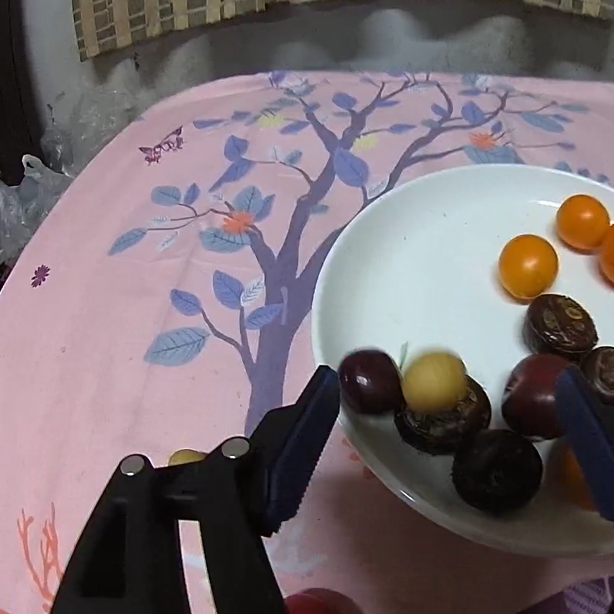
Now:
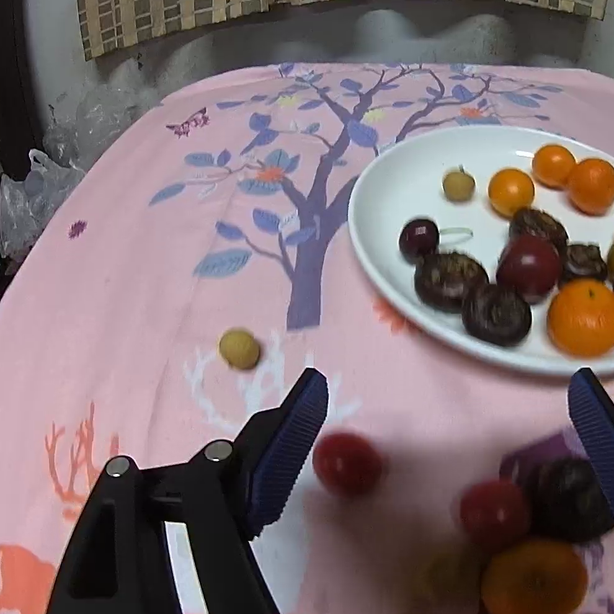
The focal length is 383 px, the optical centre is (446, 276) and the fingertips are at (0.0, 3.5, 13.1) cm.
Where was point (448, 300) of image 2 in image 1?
[437, 444]
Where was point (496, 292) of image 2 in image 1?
[499, 445]
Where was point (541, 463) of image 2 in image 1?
out of view
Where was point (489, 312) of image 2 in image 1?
[487, 475]
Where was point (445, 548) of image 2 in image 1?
out of view
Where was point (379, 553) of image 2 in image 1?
out of view
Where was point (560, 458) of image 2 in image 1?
out of view
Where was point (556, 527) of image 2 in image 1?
out of view
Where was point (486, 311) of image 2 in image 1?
[484, 472]
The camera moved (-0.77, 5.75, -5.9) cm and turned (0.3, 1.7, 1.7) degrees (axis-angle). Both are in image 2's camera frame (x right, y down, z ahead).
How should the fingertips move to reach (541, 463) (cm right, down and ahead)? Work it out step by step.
Match in image 1: out of view, so can't triangulate
Depth ≈ 16.6 cm
Right of the camera ≈ 4.6 cm
Down from the camera ≈ 9.1 cm
From the fingertips = (right, down, depth) - fingertips = (4.6, 9.1, 16.6) - (0.0, 3.5, 13.1) = (4.6, 5.6, 3.5) cm
Between the fingers? no
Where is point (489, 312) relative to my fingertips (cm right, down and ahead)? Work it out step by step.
Match in image 1: (487, 475)
Lens distortion: too large to triangulate
Depth ≈ 19.0 cm
Right of the camera = (x - centre x) * depth / focal length = (489 - 446) * 19.0 / 383 = 2.1 cm
Down from the camera = (y - centre y) * depth / focal length = (312 - 276) * 19.0 / 383 = 1.8 cm
From the fingertips = (right, down, depth) - fingertips = (2.1, 1.8, 19.0) - (0.0, 3.5, 13.1) = (2.1, -1.7, 5.9) cm
Between the fingers? no
